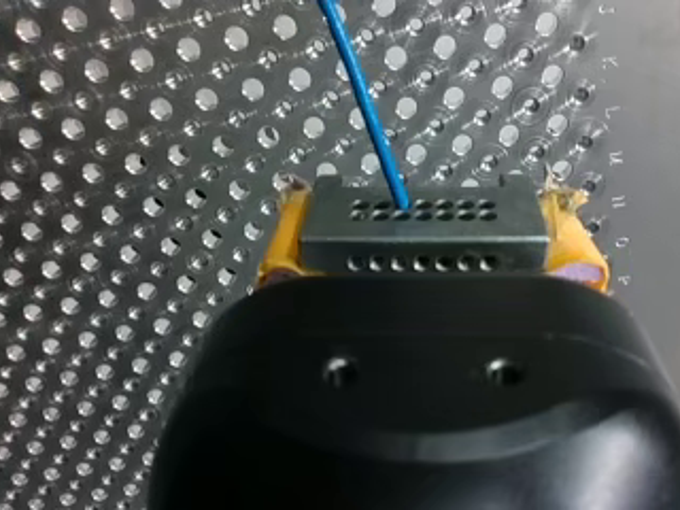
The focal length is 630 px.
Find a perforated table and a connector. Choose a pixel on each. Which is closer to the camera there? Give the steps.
Perforated table: pixel (83, 192), depth ≈ 28.7 cm
Connector: pixel (421, 249), depth ≈ 12.3 cm
Compare the depths: 12.3 < 28.7
Closer to the camera: connector
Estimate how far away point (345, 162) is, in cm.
27.7
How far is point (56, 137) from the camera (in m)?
0.274
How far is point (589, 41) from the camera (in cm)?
25.3
